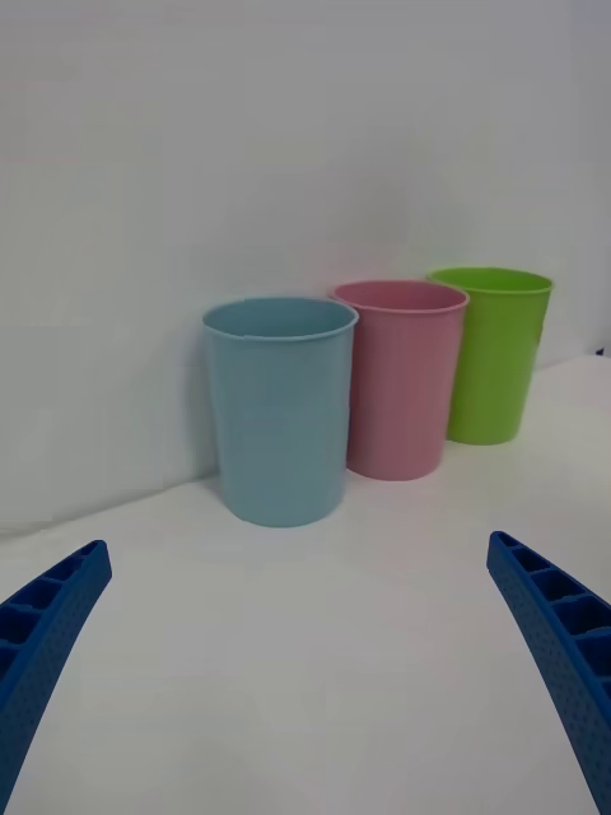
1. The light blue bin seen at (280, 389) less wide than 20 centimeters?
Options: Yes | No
Yes
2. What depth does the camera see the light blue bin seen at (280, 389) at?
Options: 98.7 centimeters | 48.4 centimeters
48.4 centimeters
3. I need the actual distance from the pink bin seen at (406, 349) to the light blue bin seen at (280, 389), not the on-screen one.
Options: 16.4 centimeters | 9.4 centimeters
16.4 centimeters
